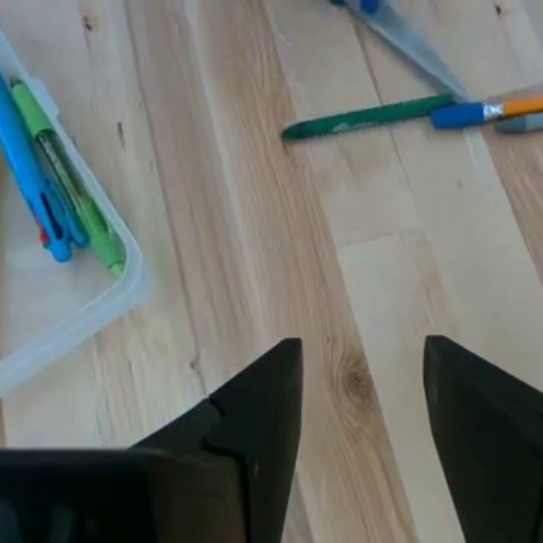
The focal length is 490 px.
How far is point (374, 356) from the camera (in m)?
0.224
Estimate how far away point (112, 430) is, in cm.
22.5
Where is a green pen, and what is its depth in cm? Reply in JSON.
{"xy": [364, 116], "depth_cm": 25.3}
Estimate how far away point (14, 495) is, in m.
0.035
